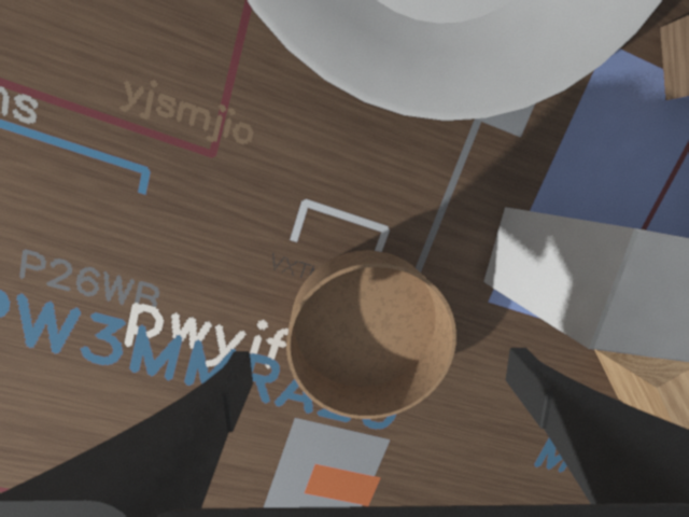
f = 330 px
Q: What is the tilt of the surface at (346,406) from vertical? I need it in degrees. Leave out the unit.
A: 0
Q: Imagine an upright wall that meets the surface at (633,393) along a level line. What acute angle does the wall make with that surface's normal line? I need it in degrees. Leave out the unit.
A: 90
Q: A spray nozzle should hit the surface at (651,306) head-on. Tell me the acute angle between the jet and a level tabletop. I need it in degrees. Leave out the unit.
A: 90
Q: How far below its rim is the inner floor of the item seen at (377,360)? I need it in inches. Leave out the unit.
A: 0.9
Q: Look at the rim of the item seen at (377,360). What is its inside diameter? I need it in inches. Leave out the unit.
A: 2.9
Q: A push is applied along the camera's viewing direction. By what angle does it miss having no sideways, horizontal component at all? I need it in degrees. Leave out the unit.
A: 15
